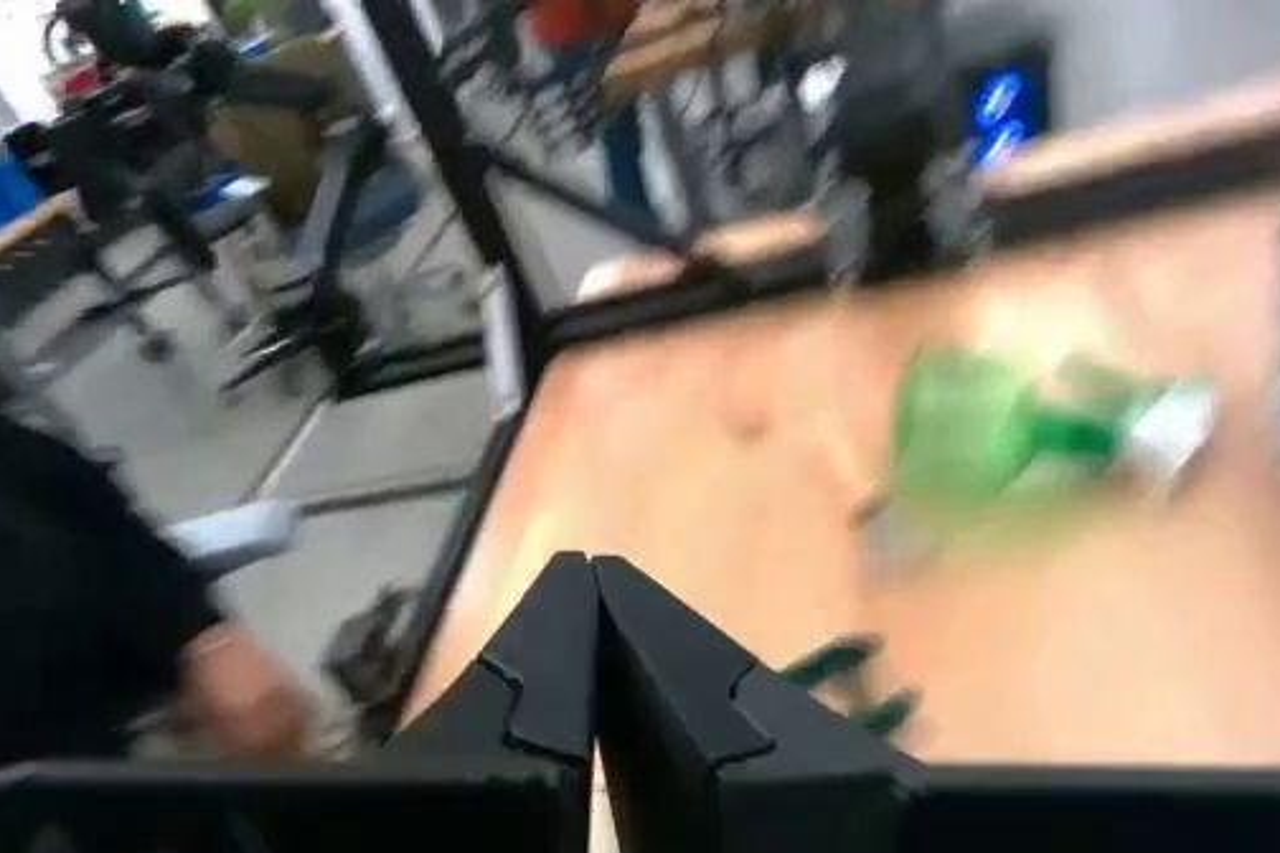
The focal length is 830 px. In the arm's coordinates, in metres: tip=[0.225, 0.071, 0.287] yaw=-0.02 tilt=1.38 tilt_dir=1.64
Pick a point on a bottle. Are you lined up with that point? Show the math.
Bottle: pixel (1006, 430)
Going straight down, the gripper lands: below the image
Error right in the image ≈ 0.170 m
Error up in the image ≈ 0.310 m
Image right, in the arm's axes = (cos(yaw), sin(yaw)) = (cos(-0.02), sin(-0.02)) = (1.000, -0.020)
Image up, in the arm's axes = (-sin(yaw), cos(yaw)) = (0.020, 1.000)
Move = error right × image right + error up × image up = 0.170 × (1.000, -0.020) + 0.310 × (0.020, 1.000) = (0.176, 0.307) m
Goal = tip + move = (0.225, 0.071) + (0.176, 0.307) = (0.401, 0.378) m
Length of the move = √(0.176² + 0.307²) = 0.354 m
Lined up (within 0.02 m)? 0.354 ≥ 0.02, so no
